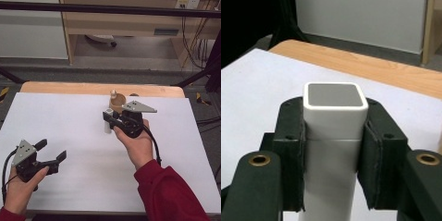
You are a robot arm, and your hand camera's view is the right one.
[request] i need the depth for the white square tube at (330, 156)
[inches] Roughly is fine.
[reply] 3
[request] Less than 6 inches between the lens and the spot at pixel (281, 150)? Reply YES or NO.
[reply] YES
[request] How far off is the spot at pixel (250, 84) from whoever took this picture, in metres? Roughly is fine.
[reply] 0.47
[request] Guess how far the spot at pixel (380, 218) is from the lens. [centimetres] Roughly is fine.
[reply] 26
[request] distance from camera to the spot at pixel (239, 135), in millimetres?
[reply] 367
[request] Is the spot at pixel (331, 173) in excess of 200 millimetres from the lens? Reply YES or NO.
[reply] NO
